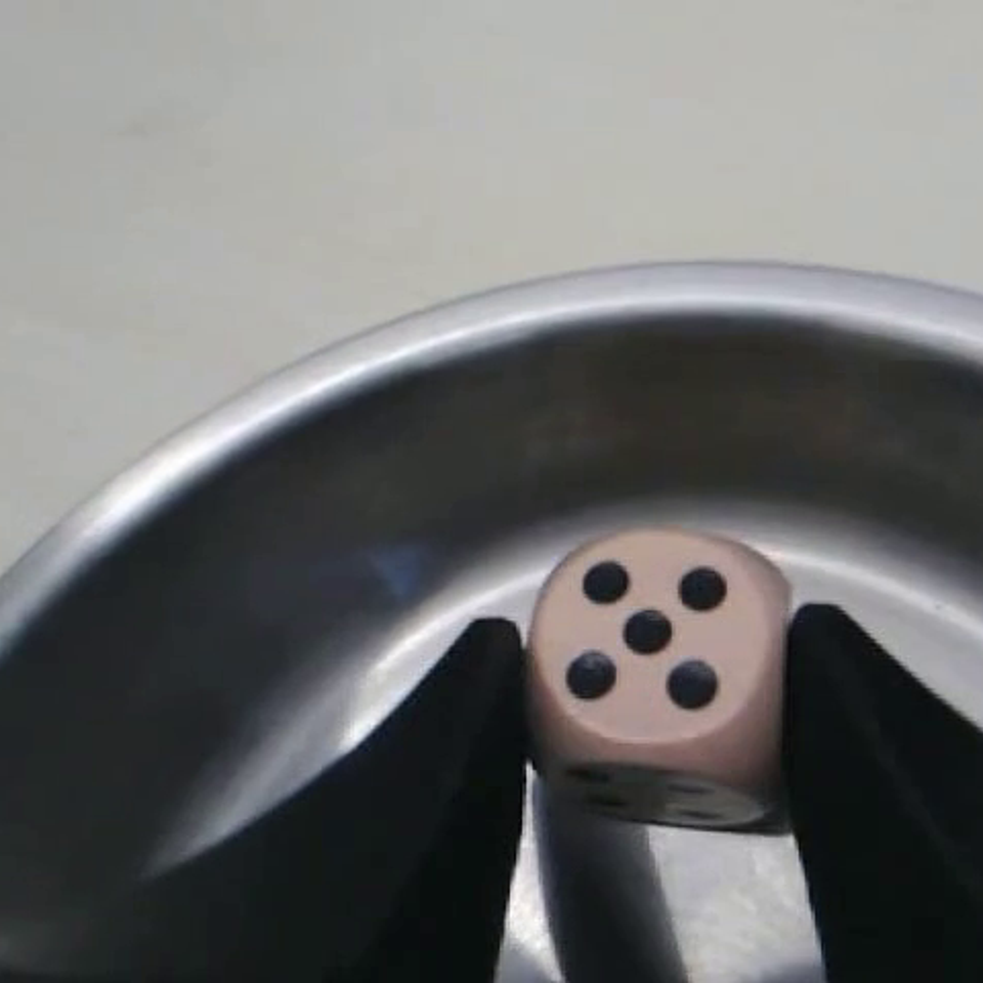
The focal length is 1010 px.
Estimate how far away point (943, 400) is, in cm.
12.3
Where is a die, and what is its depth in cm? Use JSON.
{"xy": [654, 650], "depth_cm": 11.0}
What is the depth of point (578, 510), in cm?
15.1
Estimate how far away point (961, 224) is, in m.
0.181
